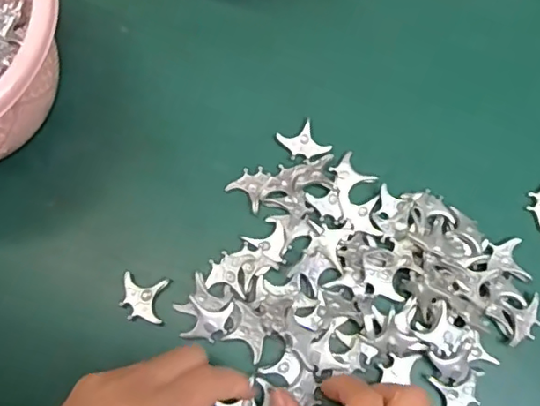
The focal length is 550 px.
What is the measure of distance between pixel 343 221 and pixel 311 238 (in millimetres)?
21

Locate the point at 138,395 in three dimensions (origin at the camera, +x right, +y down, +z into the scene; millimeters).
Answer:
(-54, 79, 233)

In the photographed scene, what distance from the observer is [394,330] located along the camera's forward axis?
11.34 inches

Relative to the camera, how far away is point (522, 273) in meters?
0.303

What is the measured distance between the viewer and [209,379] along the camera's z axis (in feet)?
0.827

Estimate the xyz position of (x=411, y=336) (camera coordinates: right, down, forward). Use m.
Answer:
(0.074, 0.069, 0.290)

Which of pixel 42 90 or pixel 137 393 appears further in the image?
pixel 42 90

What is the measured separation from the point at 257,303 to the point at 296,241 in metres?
0.041

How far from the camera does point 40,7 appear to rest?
25.8 centimetres

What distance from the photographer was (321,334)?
29.4cm

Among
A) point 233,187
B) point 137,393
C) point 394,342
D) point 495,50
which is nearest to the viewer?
point 137,393

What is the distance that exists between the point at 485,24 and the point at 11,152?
0.309 m

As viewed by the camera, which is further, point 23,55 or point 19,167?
point 19,167

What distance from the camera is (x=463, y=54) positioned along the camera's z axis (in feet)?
1.176

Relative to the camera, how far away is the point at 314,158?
32.6cm

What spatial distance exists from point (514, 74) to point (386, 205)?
0.436 feet

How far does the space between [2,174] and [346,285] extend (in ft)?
0.684

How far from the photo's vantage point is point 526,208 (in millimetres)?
321

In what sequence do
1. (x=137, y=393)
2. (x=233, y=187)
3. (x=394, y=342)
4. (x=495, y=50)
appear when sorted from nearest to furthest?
(x=137, y=393)
(x=394, y=342)
(x=233, y=187)
(x=495, y=50)

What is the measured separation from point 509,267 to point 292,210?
12.4cm

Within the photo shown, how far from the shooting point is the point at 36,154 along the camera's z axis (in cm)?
32.8

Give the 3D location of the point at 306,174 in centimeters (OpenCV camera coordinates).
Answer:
(2.1, -1.7, 32.2)

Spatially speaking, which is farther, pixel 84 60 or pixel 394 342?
pixel 84 60
